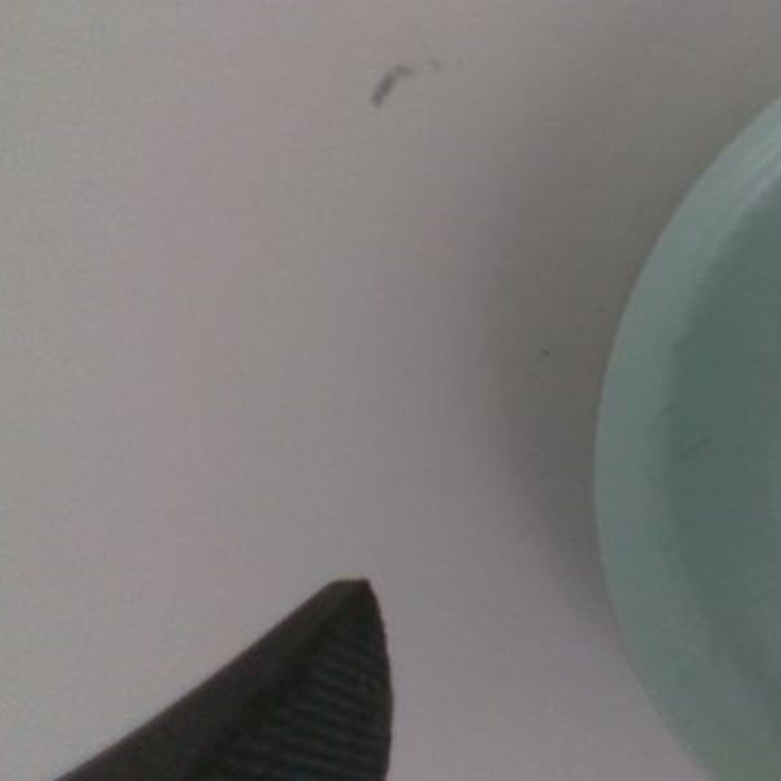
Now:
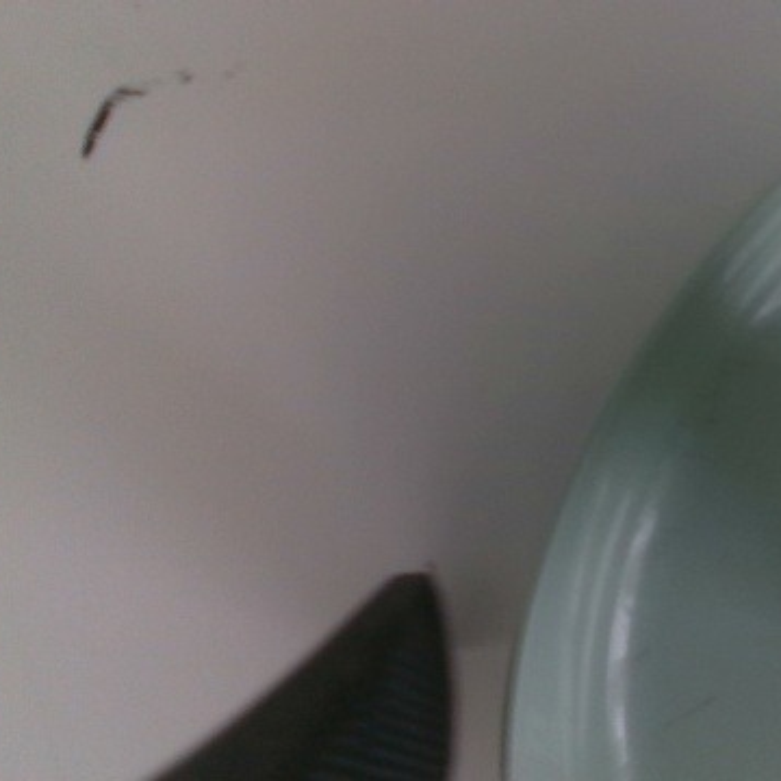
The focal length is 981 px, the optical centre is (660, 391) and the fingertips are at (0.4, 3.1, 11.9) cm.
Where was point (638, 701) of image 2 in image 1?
[664, 441]
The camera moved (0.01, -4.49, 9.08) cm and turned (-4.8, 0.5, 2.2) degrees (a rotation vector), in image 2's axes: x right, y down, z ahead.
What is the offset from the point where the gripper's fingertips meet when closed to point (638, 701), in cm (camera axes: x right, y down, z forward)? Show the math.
Match in image 1: (664, 441)
Lens distortion: small
With the camera's turn undone = (664, 441) rotated by (4.8, -0.5, -2.2) degrees = (656, 359)
Shift in y = 359 − 701 = -342 px
Pixels from centre = 359 − 391 = -32 px
Depth = (focal length × move down − pixels from centre × move ahead) ÷ shift = (981 × (-4.49) − (-32) × 9.08) ÷ (-342) = (-4404.69 − (-290.56)) ÷ (-342) = -4114.13 ÷ (-342) = 12.0 cm
Right of the camera = (x − centre x) × depth ÷ focal length = (638 − 660) × 12.0 ÷ 981 = -0.3 cm
Down from the camera = (y − centre y) × depth ÷ focal length = (701 − 391) × 12.0 ÷ 981 = 3.8 cm
Offset = (right, down, depth) − fingertips = (-0.3, 3.8, 12.0) − (0.4, 3.1, 11.9) = (-0.7, 0.7, 0.1) cm
Would closing now pinch that exact spot? yes
